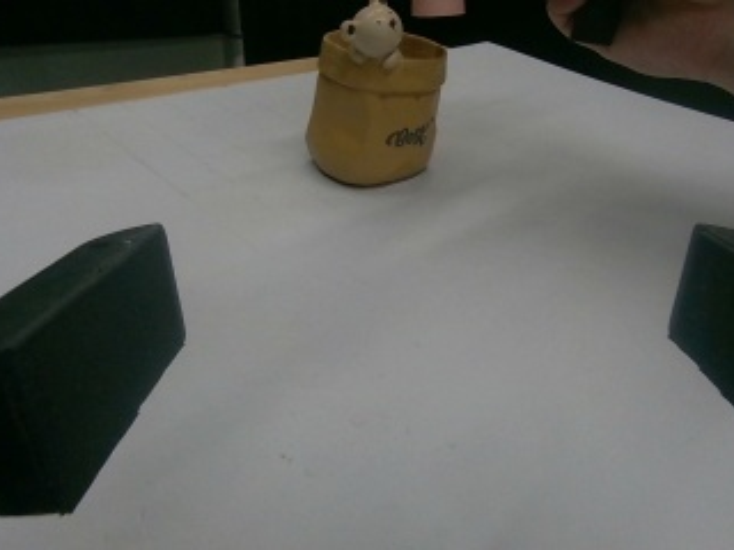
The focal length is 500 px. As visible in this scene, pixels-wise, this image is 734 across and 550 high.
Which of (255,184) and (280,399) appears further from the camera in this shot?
(255,184)

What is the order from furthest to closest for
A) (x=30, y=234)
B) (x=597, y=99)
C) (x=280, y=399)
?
(x=597, y=99), (x=30, y=234), (x=280, y=399)

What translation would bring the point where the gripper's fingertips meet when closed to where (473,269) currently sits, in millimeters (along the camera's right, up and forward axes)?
(43, -1, 150)

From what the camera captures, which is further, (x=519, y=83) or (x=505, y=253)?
(x=519, y=83)

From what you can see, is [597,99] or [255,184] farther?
[597,99]

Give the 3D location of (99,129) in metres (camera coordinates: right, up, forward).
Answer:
(-0.181, 0.099, 0.350)

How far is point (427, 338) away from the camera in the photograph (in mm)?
214

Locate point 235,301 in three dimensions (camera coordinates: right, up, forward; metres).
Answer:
(-0.057, -0.012, 0.223)

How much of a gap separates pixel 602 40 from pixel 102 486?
314 mm

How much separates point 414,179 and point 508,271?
10.5 centimetres

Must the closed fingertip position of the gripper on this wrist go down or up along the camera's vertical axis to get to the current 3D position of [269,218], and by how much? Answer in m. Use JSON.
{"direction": "up", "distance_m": 0.026}

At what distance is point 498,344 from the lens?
21.4 cm

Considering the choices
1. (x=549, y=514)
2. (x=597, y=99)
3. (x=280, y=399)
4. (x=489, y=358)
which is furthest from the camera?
(x=597, y=99)

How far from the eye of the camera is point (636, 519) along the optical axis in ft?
0.506

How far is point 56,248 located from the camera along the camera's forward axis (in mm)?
241

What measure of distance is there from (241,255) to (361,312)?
0.070 meters

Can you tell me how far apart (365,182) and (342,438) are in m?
0.179

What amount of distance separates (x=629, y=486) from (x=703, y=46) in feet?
0.735

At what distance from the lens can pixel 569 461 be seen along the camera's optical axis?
169 millimetres

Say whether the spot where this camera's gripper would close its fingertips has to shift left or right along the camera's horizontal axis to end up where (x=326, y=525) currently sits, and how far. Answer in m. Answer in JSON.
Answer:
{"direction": "left", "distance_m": 0.024}

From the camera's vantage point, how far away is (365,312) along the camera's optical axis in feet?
0.732

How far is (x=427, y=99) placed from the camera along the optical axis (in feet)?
0.975

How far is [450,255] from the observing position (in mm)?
265

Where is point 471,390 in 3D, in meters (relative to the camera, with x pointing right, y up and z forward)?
(0.041, -0.045, 0.192)

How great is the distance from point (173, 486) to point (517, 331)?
5.86 inches

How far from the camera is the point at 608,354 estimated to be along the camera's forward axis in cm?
21.5

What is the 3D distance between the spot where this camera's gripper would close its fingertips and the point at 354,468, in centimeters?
8.9
